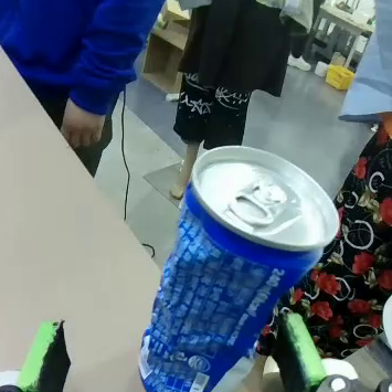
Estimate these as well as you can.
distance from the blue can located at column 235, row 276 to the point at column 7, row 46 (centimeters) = 72
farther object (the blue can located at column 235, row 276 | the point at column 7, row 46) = point at column 7, row 46
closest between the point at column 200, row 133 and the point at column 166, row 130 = point at column 200, row 133
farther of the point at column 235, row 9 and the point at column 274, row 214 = point at column 235, row 9
